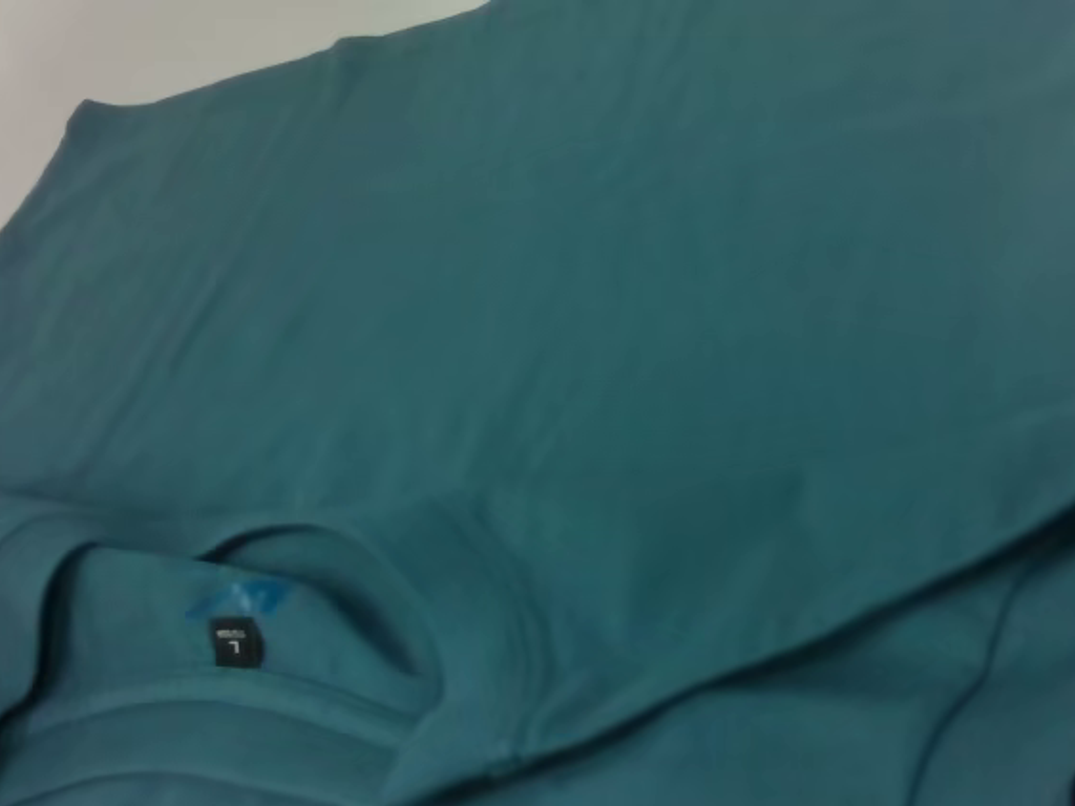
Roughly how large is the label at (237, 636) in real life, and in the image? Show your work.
Actual span ≈ 1.6 cm
Edges: (237, 615), (237, 667)
Span in the image = 667 - 615 = 52 px
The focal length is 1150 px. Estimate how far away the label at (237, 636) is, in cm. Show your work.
Distance = focal length × actual span / span in the image = 1150 × 1.6 / 52 = 35.4 cm
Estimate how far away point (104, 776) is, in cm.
33.0
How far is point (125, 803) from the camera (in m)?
0.319
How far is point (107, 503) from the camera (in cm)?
41.9
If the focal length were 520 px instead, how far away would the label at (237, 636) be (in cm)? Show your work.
Distance = focal length × actual span / span in the image = 520 × 1.6 / 52 = 16.0 cm
